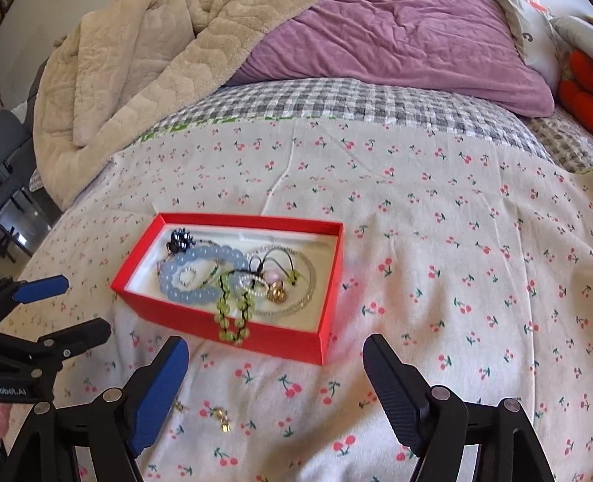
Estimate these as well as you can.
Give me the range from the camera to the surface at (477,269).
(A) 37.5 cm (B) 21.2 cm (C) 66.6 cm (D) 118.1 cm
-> B
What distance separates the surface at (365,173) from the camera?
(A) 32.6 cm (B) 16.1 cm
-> A
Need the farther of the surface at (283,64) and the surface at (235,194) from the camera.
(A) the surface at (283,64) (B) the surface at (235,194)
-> A
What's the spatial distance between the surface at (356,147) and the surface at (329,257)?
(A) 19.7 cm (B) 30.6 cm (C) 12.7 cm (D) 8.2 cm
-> A
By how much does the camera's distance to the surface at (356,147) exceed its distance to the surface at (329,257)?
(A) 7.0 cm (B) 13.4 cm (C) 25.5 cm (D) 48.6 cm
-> B
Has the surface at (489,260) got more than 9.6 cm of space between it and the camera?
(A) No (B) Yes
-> B
